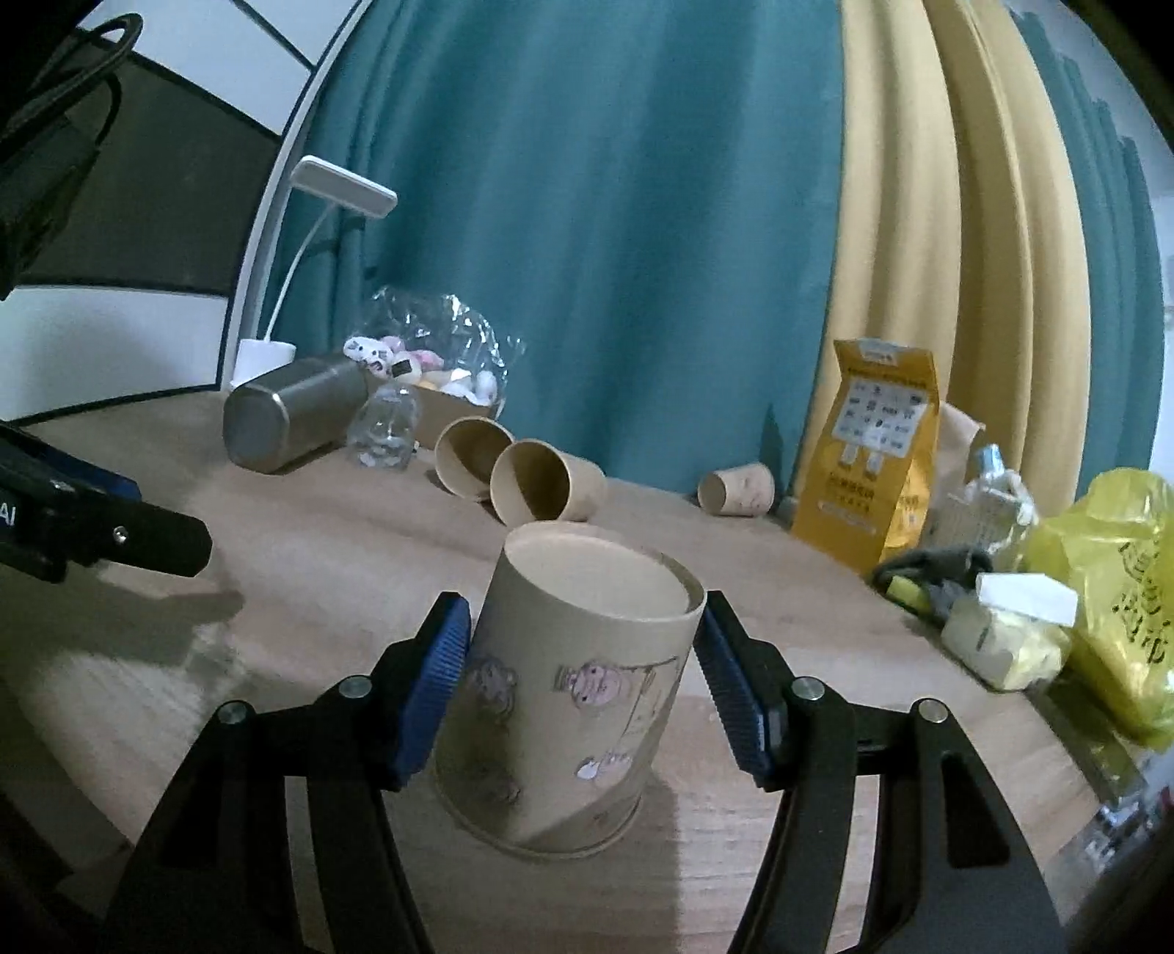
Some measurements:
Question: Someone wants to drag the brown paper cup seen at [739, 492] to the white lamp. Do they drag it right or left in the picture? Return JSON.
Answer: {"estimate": "left"}

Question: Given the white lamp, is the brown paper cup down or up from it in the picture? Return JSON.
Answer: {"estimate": "down"}

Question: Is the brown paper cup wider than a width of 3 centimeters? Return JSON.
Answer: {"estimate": true}

